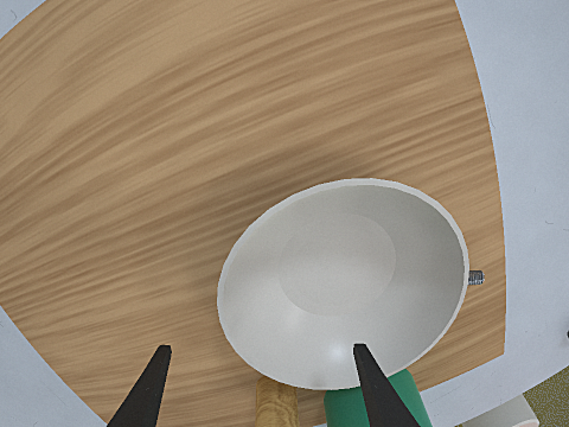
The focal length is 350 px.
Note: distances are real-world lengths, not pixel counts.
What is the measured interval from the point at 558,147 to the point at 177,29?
0.248 m

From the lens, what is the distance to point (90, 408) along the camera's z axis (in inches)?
10.44

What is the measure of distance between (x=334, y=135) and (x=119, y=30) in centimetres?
12.8

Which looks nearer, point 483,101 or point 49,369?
point 483,101

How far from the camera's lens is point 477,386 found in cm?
27.3

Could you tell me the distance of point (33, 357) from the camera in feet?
0.786

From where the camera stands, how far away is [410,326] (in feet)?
0.662

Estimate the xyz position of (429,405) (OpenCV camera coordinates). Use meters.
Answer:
(0.138, 0.179, 0.277)

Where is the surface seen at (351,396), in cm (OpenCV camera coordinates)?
(4.9, 13.2, 22.8)

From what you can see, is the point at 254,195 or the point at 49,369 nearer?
the point at 254,195

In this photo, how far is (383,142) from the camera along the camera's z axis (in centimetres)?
18.2

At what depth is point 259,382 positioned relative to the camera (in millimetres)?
242

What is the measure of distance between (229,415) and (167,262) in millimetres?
159

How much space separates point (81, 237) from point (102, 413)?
0.197 meters

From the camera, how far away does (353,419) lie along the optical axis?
8.27 inches

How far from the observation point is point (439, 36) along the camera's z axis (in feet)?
0.524
